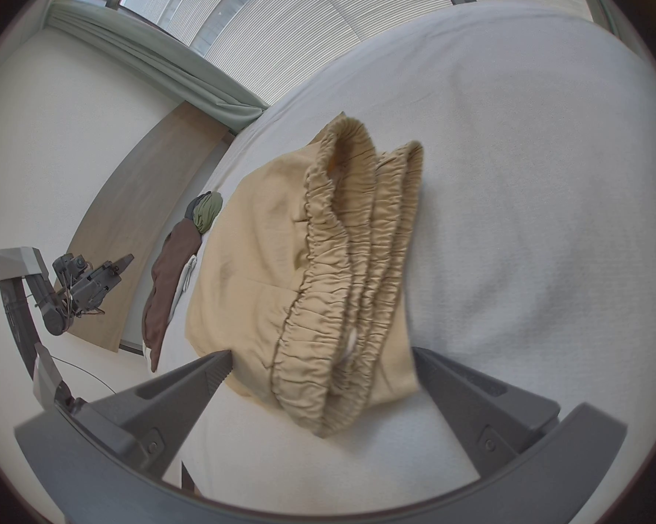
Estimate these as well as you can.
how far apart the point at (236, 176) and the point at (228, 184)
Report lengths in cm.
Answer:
4.5 centimeters
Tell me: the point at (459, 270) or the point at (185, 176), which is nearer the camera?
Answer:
the point at (459, 270)
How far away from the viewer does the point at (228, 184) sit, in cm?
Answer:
47.7 centimeters
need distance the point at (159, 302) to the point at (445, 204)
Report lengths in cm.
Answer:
57.7 centimeters
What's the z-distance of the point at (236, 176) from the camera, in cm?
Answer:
45.2 centimeters
